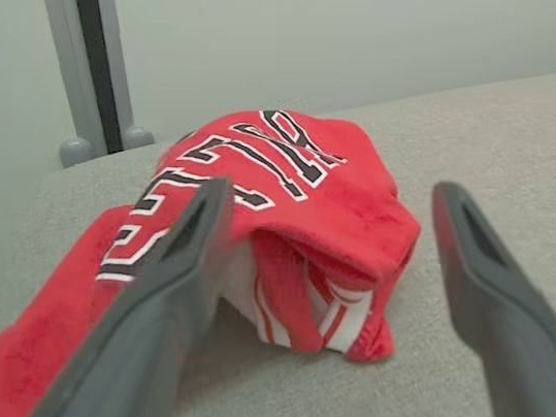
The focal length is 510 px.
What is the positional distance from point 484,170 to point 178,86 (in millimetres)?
473

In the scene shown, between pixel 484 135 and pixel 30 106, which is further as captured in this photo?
pixel 30 106

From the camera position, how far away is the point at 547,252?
291 millimetres

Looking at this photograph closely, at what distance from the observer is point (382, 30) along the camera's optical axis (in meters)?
0.774

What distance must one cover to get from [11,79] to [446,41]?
0.653 m

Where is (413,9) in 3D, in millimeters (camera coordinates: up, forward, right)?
(317, 769, 213)

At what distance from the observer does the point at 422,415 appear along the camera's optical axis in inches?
8.48

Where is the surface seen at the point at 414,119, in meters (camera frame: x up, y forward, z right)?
(0.082, 0.452, 0.124)

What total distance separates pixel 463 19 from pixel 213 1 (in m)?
0.434

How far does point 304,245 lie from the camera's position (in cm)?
20.9

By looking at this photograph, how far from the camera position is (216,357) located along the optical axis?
9.82 inches

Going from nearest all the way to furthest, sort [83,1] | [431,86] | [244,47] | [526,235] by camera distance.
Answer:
[526,235], [83,1], [244,47], [431,86]

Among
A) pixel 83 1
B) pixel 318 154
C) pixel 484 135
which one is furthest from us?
pixel 83 1

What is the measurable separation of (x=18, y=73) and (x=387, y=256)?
56.6 cm

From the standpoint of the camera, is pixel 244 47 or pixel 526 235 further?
pixel 244 47

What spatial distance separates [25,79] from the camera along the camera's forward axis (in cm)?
62.9

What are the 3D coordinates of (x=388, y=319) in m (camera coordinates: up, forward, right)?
(-0.057, 0.258, 0.056)

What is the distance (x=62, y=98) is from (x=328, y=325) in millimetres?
550

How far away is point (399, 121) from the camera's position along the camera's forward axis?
0.449 m

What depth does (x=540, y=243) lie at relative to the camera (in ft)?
0.975

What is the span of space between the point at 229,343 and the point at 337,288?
6.4 centimetres

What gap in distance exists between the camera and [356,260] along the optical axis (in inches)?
8.09

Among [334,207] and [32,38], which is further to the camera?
[32,38]
